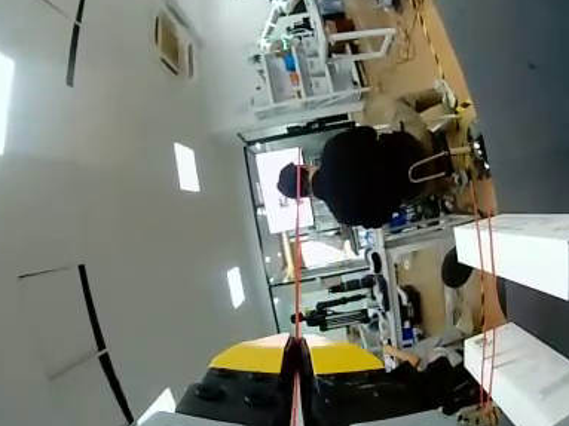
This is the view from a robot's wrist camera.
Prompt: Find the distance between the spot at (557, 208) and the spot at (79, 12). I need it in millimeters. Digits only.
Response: 2944

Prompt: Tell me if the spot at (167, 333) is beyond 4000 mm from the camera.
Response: No

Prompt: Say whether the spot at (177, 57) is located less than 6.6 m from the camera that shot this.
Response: Yes

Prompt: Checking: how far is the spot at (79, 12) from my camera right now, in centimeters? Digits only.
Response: 171.9

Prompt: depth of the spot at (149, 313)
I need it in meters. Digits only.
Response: 2.417

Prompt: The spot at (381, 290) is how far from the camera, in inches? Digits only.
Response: 76.0

